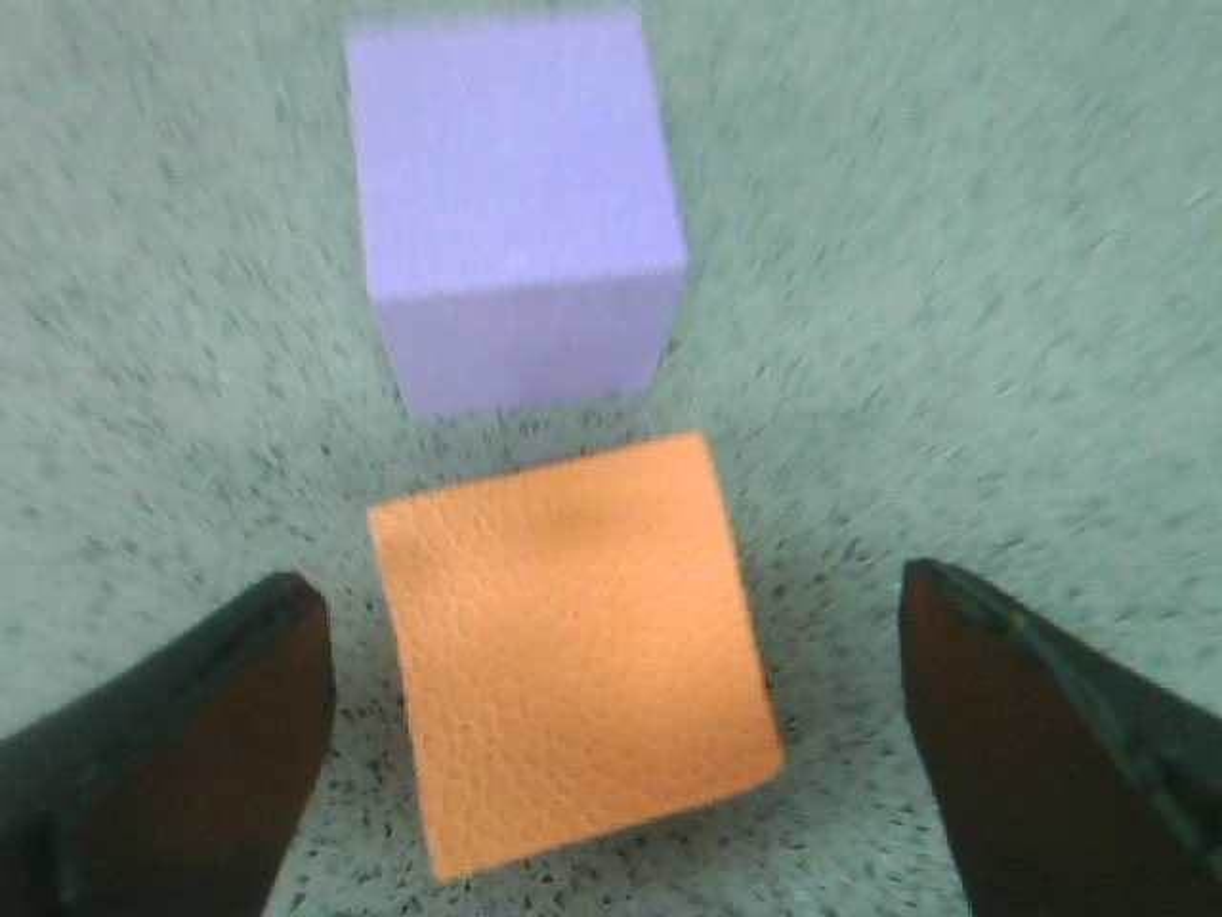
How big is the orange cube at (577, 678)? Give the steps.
Real size ≈ 5.8 cm
Endpoints: (529, 471), (612, 830)
Size in the image = √((612 - 529)² + (830 - 471)²) = 368 px
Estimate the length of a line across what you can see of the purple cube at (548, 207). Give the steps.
Real size ≈ 6.0 cm
Endpoints: (364, 223), (674, 197)
Size in the image = √((674 - 364)² + (223 - 197)²) = 311 px
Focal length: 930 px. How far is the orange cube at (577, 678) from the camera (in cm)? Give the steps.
Depth = focal length · real size / size in the image = 930 · 5.8 / 368 = 14.7 cm
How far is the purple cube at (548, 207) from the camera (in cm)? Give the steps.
Depth = focal length · real size / size in the image = 930 · 6.0 / 311 = 17.9 cm
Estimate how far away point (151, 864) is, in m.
0.075
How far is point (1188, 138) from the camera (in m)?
0.275
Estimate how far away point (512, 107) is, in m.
0.188
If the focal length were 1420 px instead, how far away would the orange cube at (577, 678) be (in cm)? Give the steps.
Depth = focal length · real size / size in the image = 1420 · 5.8 / 368 = 22.4 cm
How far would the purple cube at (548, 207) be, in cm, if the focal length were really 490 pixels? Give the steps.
Depth = focal length · real size / size in the image = 490 · 6.0 / 311 = 9.5 cm
